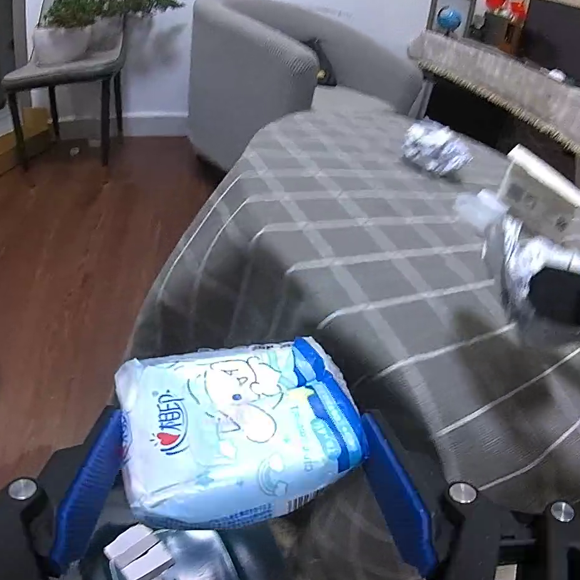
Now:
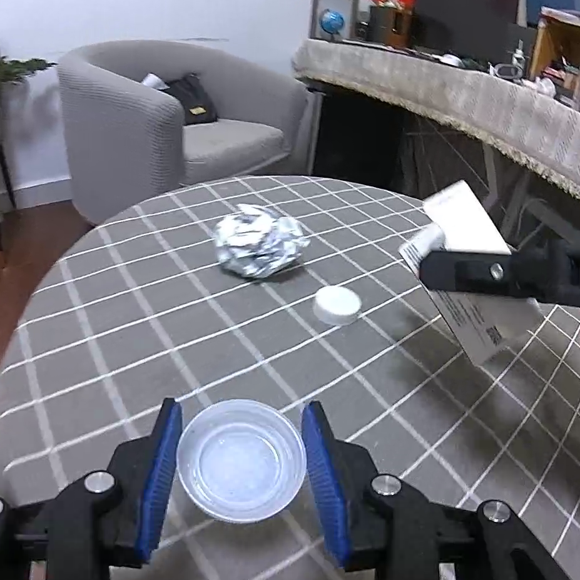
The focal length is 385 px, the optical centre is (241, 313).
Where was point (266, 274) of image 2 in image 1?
[441, 173]
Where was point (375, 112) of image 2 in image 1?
[478, 112]
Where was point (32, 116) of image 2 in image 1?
[151, 51]
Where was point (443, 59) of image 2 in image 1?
[550, 73]
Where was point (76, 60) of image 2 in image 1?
[213, 2]
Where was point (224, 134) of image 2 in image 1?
[343, 99]
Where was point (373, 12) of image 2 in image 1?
[488, 18]
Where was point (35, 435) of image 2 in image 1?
[284, 216]
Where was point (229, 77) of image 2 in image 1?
[351, 49]
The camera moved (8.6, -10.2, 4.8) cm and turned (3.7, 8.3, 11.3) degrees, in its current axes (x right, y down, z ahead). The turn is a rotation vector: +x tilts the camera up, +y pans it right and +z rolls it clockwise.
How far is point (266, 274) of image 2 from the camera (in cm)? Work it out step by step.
In image 1: (441, 173)
Lens distortion: too large to triangulate
Depth by eye ≈ 26.4 cm
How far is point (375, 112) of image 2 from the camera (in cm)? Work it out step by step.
In image 1: (478, 112)
Lens distortion: too large to triangulate
Depth by eye ≈ 142.7 cm
